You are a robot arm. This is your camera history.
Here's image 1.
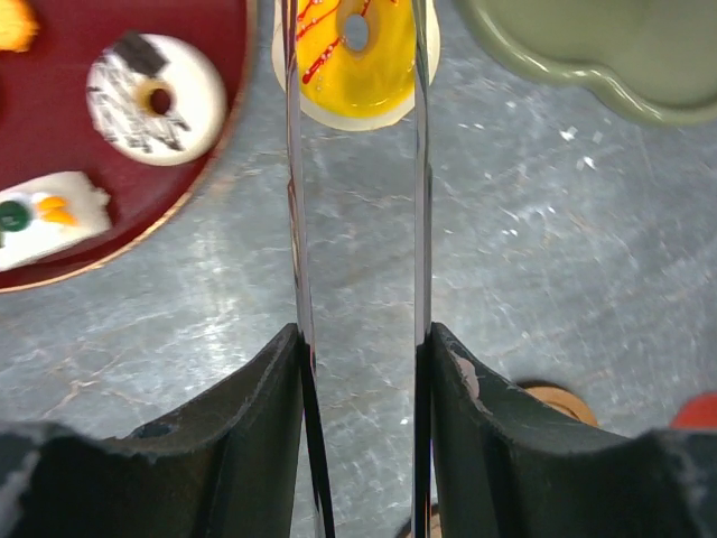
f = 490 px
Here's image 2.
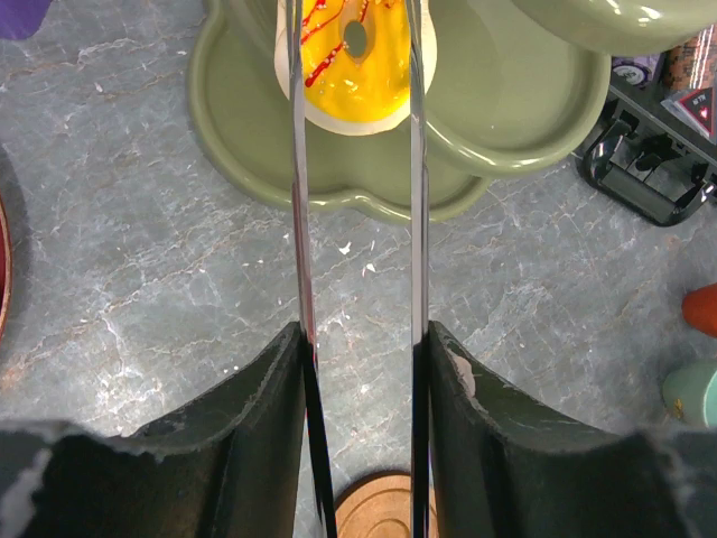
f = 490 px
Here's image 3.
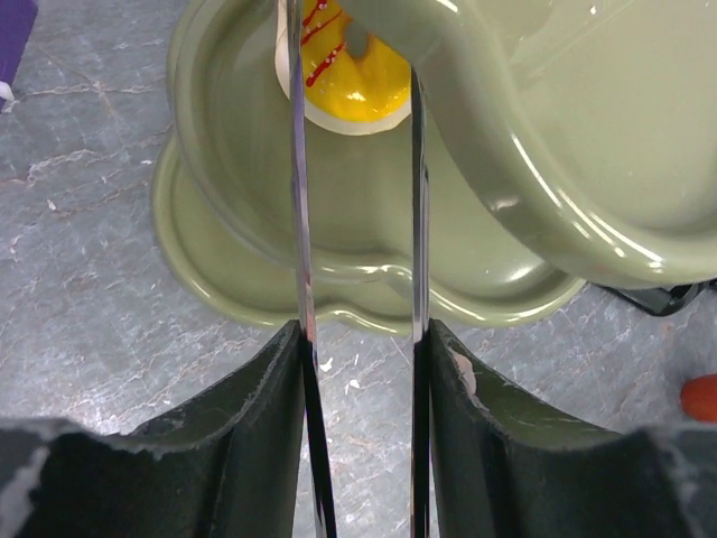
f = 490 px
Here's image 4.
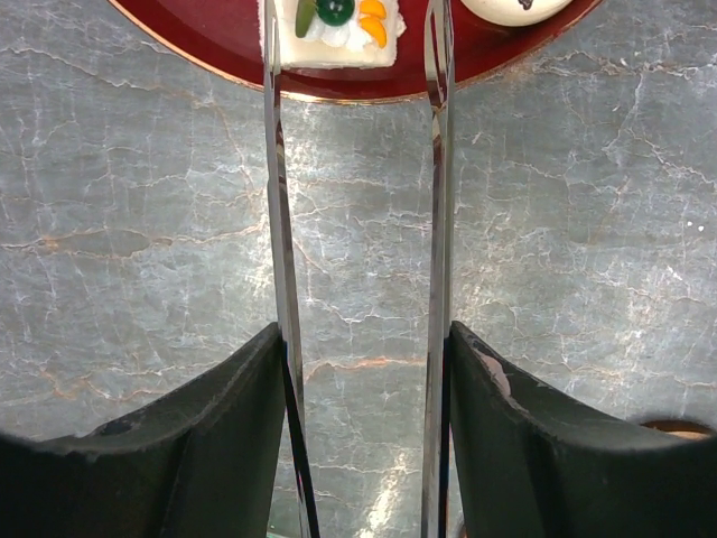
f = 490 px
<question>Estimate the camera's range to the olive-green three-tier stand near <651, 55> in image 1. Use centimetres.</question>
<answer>32</answer>
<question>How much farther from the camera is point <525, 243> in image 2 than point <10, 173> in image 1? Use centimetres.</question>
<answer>15</answer>
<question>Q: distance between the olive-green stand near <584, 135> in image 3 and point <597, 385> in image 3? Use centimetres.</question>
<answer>39</answer>
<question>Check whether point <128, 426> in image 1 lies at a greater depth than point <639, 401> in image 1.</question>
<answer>No.</answer>
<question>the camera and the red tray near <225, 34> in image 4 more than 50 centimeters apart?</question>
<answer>No.</answer>
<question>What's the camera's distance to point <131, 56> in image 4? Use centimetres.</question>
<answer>24</answer>
